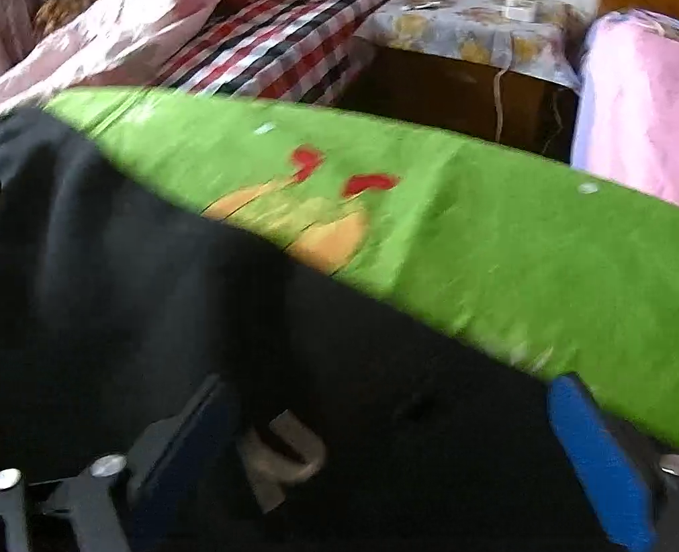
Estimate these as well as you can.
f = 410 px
How far does the pants at x=89, y=293 lie from the point of view of this shot? -> 20.2 cm
Guess how far the checked mattress at x=284, y=31 is from the lens. -> 86.4 cm
Pick the farther one: pixel x=663, y=255 or pixel x=380, y=384. -> Pixel x=663, y=255
Which is nearest the camera out of pixel x=405, y=105 and pixel x=481, y=497? -> Pixel x=481, y=497
Depth to the small grey fitting at x=279, y=466, please. -> 13.0 cm
Looking at this photo, is pixel x=346, y=330 or pixel x=371, y=511 farther from where the picture was taken? -> Pixel x=346, y=330
What's the distance from my viewpoint to pixel x=510, y=550? -> 11.0 cm
What is the Euclidean distance between the pants at x=89, y=293 and the checked mattress at x=284, y=31? -> 88.7 cm
